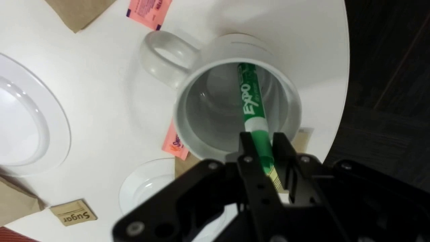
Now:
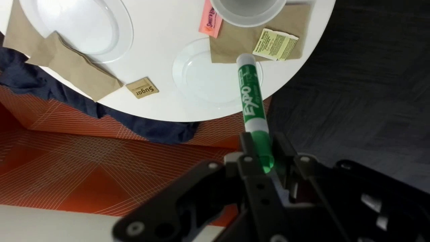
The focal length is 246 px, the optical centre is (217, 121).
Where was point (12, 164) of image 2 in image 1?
out of view
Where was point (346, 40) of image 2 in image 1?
hidden
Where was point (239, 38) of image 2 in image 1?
hidden
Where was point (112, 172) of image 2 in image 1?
out of view
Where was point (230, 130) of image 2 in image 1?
out of view
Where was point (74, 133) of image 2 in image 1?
out of view
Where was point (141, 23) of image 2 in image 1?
[83, 133]
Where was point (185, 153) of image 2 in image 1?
out of view
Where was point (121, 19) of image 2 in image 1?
[56, 126]
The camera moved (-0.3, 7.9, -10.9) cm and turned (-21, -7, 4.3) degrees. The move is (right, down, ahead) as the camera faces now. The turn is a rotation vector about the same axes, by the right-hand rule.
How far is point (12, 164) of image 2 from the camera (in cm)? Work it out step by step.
Match in image 1: out of view, so can't triangulate
Depth by eye ≈ 109.3 cm
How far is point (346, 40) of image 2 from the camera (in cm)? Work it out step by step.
Match in image 1: hidden, so can't triangulate
Depth by eye ≈ 123.5 cm
